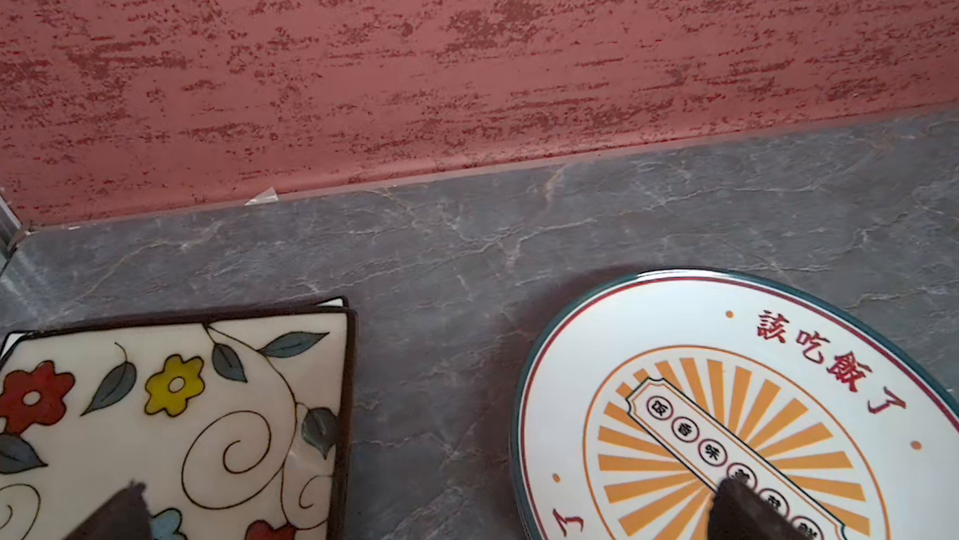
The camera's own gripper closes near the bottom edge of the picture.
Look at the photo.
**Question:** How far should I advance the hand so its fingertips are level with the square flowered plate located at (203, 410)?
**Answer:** 0.16 metres

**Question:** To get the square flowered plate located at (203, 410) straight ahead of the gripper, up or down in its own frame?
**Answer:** Down

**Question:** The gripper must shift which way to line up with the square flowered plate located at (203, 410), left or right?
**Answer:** Left

